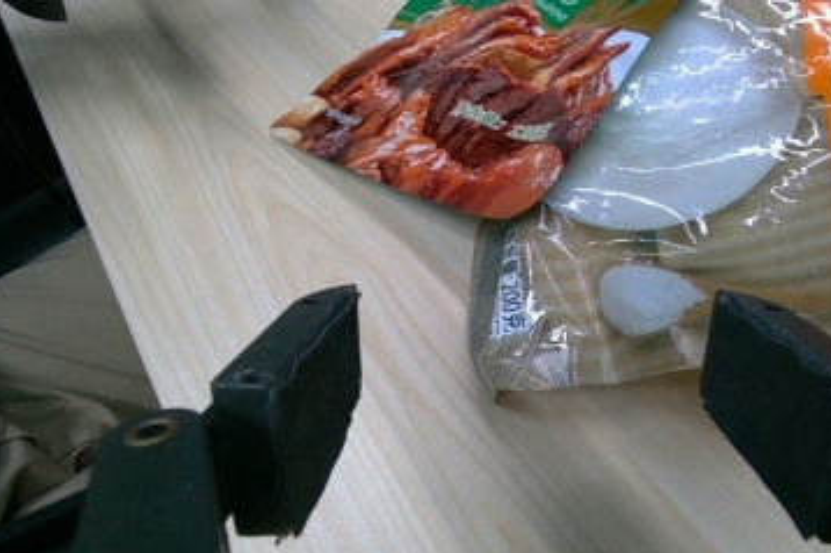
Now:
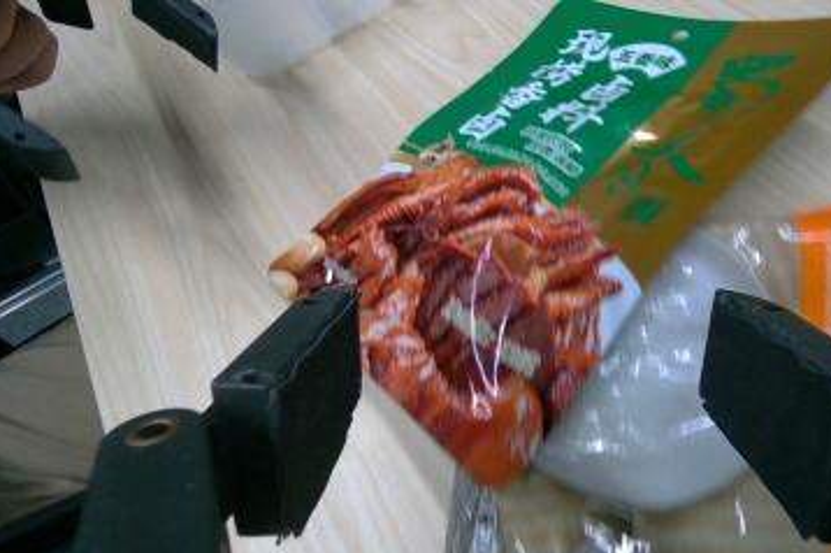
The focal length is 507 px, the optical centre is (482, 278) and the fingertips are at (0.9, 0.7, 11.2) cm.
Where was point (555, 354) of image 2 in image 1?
[568, 111]
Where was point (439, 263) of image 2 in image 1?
[445, 81]
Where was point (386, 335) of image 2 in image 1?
[395, 149]
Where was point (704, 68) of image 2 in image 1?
out of view
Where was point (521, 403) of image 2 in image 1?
[537, 156]
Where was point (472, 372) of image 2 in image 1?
[485, 150]
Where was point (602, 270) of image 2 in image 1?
[607, 44]
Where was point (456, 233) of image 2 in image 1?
[459, 58]
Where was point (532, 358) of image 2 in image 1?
[545, 126]
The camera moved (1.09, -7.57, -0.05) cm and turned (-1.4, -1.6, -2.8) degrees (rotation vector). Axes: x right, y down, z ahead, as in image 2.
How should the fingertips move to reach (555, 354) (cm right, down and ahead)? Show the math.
Same point in image 1: (568, 111)
Lens distortion: small
Without the rotation = (568, 111) rotated by (1.4, 1.6, 2.8) degrees = (592, 101)
Parallax in y = 101 - 354 = -253 px
Pixels from centre = 101 - 278 = -177 px
Depth = (focal length * move down - pixels from centre * move ahead) / parallax = (507 * (-7.57) - (-177) * (-0.05)) / (-253) = (-3837.99 - 8.85) / (-253) = -3846.84 / (-253) = 15.2 cm
Right of the camera = (x - centre x) * depth / focal length = (555 - 482) * 15.2 / 507 = 2.2 cm
Down from the camera = (y - centre y) * depth / focal length = (354 - 278) * 15.2 / 507 = 2.3 cm
From the fingertips = (right, down, depth) - fingertips = (2.2, 2.3, 15.2) - (0.9, 0.7, 11.2) = (1.3, 1.6, 4.0) cm
Would closing now pinch that exact spot? no
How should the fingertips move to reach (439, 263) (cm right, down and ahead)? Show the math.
Same point in image 1: (445, 81)
Lens distortion: small
Without the rotation = (445, 81) rotated by (1.4, 1.6, 2.8) degrees = (469, 66)
Parallax in y = 66 - 263 = -197 px
Pixels from centre = 66 - 278 = -212 px
Depth = (focal length * move down - pixels from centre * move ahead) / parallax = (507 * (-7.57) - (-212) * (-0.05)) / (-197) = (-3837.99 - 10.6) / (-197) = -3848.59 / (-197) = 19.5 cm
Right of the camera = (x - centre x) * depth / focal length = (439 - 482) * 19.5 / 507 = -1.7 cm
Down from the camera = (y - centre y) * depth / focal length = (263 - 278) * 19.5 / 507 = -0.6 cm
From the fingertips = (right, down, depth) - fingertips = (-1.7, -0.6, 19.5) - (0.9, 0.7, 11.2) = (-2.6, -1.3, 8.3) cm
Would closing now pinch that exact spot? no
